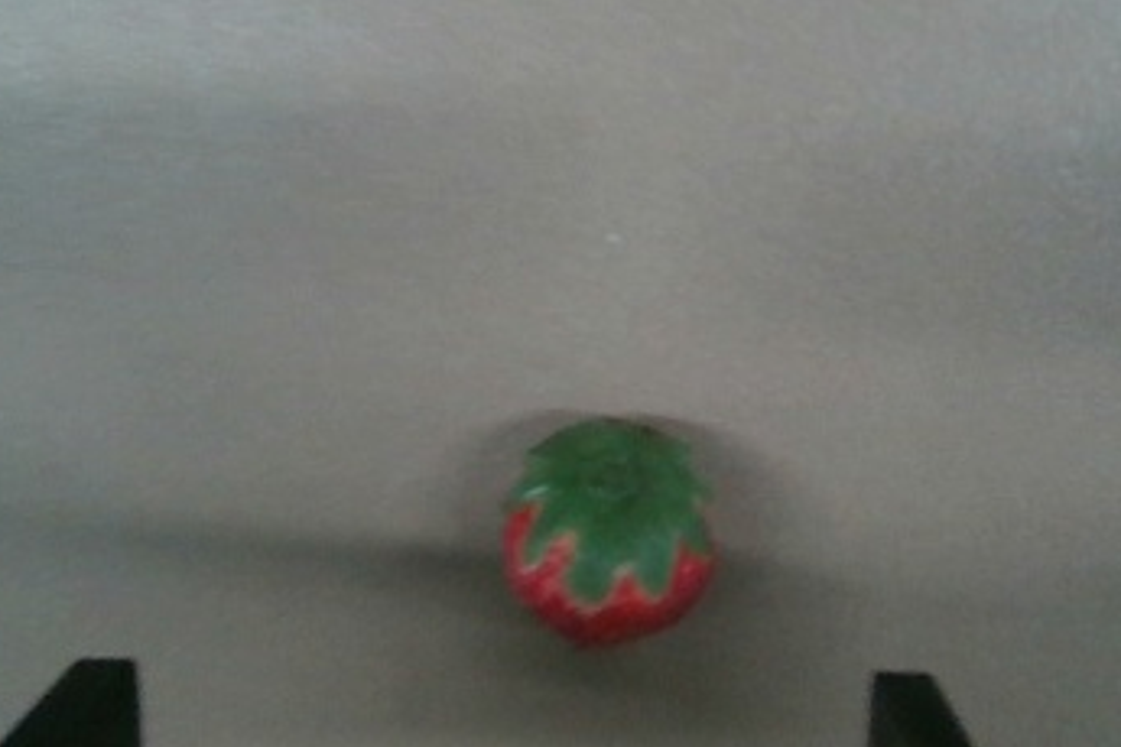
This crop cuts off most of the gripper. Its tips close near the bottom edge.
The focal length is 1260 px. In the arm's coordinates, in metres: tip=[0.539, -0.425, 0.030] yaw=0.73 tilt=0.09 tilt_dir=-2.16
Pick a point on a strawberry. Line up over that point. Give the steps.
Strawberry: pixel (609, 544)
Spot straight below the gripper: (540, 632)
Gap right in the image: about 0.014 m
Gap up in the image: about 0.024 m
Image right, in the arm's axes = (cos(yaw), sin(yaw)) = (cos(0.73), sin(0.73)) = (0.745, 0.667)
Image up, in the arm's axes = (-sin(yaw), cos(yaw)) = (-0.667, 0.745)
Move = gap right * image right + gap up * image up = 0.014 * (0.745, 0.667) + 0.024 * (-0.667, 0.745) = (-0.006, 0.027) m
New position = tip + move = (0.539, -0.425) + (-0.006, 0.027) = (0.533, -0.398) m
Distance to move = sqrt((-0.006)^2 + 0.027^2) = 0.028 m
Already lined up (within 0.02 m)? 0.028 >= 0.02, so no
